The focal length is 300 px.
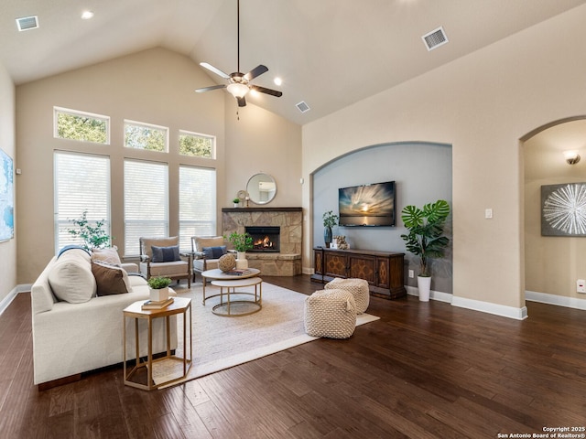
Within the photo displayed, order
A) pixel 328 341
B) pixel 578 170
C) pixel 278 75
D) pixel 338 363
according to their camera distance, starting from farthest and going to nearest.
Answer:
pixel 278 75, pixel 578 170, pixel 328 341, pixel 338 363

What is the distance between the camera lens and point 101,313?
2396mm

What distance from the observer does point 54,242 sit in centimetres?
549

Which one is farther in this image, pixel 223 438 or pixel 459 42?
pixel 459 42

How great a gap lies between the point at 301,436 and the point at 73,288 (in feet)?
6.74

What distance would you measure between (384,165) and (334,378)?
4236mm

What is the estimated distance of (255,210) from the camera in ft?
23.7

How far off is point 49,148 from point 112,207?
1.43 metres

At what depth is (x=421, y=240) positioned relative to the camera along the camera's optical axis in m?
4.87

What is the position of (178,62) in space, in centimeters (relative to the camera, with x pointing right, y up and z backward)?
(-265, 362, -684)

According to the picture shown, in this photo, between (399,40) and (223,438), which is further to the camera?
(399,40)

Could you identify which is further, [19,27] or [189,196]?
[189,196]

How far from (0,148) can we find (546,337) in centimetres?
721

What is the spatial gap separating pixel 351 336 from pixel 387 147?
12.1ft

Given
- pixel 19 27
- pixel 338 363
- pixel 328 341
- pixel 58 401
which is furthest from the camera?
pixel 19 27

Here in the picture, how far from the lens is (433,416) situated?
6.22 feet

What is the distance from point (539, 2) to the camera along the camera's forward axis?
340 centimetres

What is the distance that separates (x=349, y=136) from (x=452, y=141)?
2082 millimetres

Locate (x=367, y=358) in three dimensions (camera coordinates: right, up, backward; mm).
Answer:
(683, -1278, -2713)

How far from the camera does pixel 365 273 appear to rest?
5.26 meters

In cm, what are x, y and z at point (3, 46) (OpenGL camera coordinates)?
(-381, 228, -389)

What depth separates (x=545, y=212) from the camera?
181 inches

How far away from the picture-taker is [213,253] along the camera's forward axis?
6.11m
